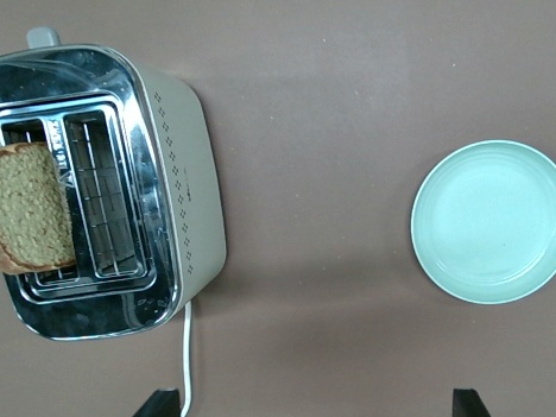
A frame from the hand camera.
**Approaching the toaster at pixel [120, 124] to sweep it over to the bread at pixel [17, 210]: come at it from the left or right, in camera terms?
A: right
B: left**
A

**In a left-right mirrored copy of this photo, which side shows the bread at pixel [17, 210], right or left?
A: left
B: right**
B

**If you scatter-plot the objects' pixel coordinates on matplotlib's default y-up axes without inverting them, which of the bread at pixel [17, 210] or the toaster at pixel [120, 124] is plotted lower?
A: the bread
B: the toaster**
B

